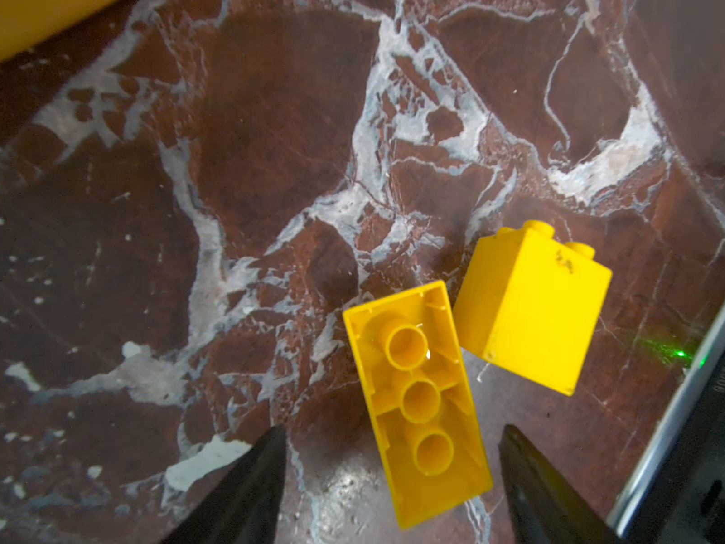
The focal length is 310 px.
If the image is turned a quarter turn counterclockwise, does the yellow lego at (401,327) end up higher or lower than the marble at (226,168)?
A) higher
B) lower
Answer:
A
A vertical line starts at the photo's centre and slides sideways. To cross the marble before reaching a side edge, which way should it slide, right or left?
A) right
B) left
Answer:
B
